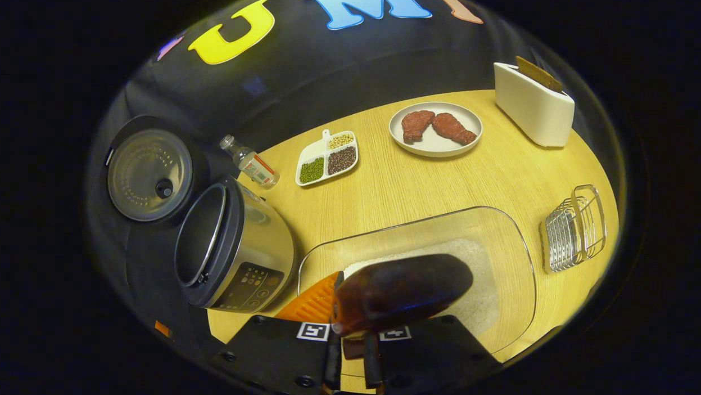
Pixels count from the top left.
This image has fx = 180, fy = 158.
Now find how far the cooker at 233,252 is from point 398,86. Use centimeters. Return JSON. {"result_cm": 66.7}
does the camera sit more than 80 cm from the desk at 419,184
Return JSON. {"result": false}
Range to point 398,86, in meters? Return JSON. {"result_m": 0.489}
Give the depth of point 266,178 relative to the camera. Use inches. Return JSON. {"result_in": 17.8}
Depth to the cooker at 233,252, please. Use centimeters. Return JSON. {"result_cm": 15.9}
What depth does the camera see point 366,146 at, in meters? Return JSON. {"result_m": 0.420}
